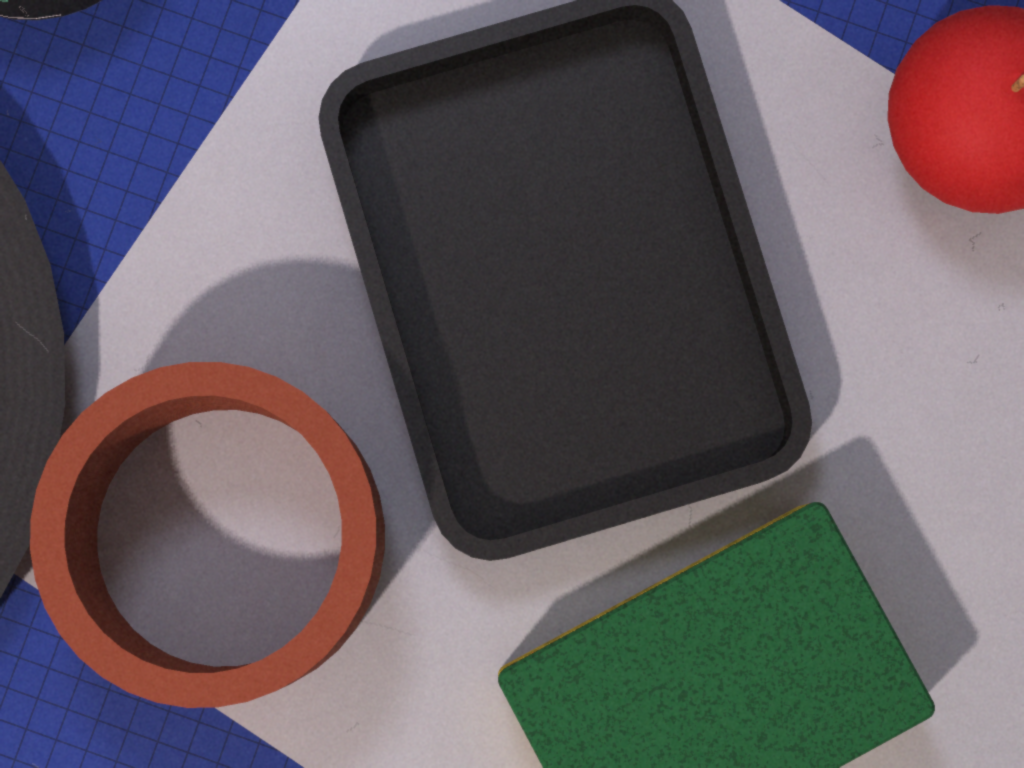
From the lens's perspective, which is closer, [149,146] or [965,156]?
[965,156]

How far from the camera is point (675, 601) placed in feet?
1.947

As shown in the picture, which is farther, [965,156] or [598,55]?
[598,55]

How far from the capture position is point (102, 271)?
2.074 ft

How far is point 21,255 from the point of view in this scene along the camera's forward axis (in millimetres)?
616

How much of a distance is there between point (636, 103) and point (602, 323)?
6.8 cm

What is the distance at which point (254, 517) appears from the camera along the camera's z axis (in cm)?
62.5

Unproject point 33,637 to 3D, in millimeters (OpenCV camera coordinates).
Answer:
(-141, 75, 621)

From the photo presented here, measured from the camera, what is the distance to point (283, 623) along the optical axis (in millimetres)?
622

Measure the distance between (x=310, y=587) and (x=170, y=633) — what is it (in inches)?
1.71

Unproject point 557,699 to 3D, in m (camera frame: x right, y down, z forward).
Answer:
(0.013, 0.088, 0.591)

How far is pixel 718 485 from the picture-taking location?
1.994 feet

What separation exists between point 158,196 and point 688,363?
6.57 inches

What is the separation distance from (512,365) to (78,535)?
5.34 inches

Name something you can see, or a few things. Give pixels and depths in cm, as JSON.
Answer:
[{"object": "tray", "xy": [563, 274], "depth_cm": 63.0}]

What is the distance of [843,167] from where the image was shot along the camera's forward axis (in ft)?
2.089

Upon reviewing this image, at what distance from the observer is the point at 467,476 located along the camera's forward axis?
624 millimetres
